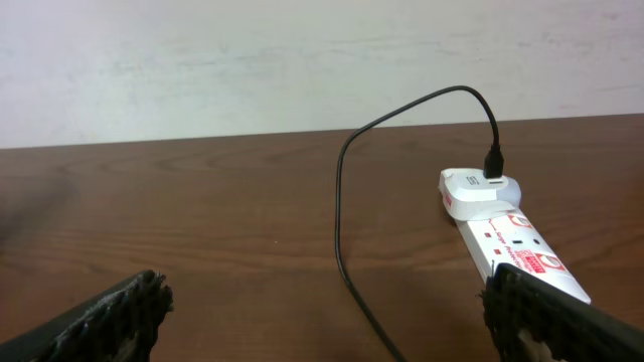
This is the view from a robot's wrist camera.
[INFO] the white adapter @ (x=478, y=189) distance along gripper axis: 21.8 cm.
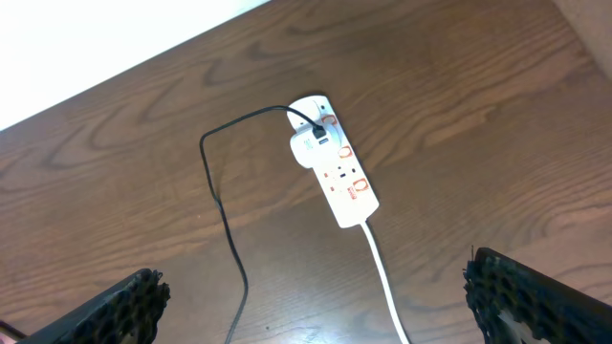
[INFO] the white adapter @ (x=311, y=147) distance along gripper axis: 34.6 cm.
